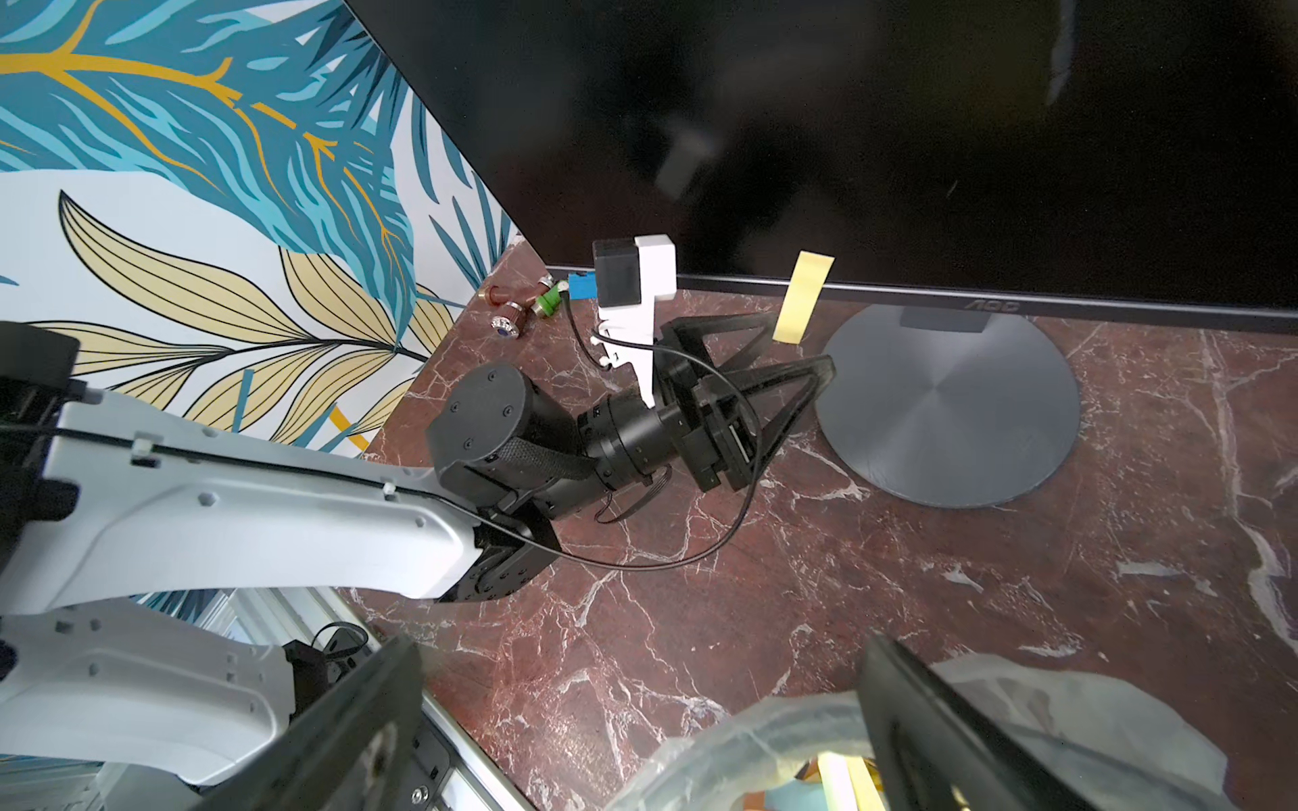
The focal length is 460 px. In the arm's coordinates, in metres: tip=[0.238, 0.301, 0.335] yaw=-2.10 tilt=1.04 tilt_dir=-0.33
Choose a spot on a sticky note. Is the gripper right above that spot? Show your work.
Sticky note: at (813, 265)
Spot straight below the gripper: (766, 687)
Gap right in the image ≈ 0.069 m
Gap up in the image ≈ 0.200 m
Image right, in the arm's axes = (cos(yaw), sin(yaw)) = (cos(-2.10), sin(-2.10)) = (-0.505, -0.863)
Image up, in the arm's axes = (-sin(yaw), cos(yaw)) = (0.863, -0.505)
Move = gap right × image right + gap up × image up = 0.069 × (-0.505, -0.863) + 0.200 × (0.863, -0.505) = (0.138, -0.161) m
Target = tip + move = (0.238, 0.301) + (0.138, -0.161) = (0.376, 0.140) m
Length of the move = √(0.138² + (-0.161)²) = 0.212 m
Lined up (within 0.02 m)? 0.212 ≥ 0.02, so no
